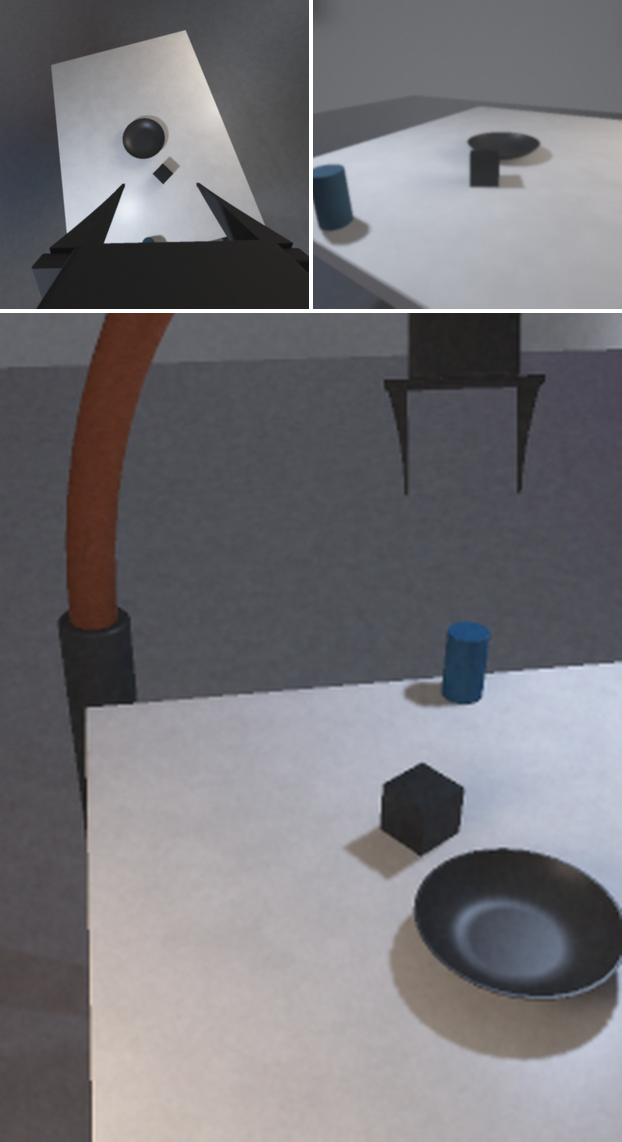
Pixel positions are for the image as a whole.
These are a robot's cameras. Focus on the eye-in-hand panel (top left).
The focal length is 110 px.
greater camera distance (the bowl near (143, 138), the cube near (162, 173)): bowl
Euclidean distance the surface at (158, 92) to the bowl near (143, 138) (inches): 9.2
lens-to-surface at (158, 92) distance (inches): 20.9
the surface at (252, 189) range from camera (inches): 42.1
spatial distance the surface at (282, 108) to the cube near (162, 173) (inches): 64.6
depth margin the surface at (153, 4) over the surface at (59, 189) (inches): 15.3
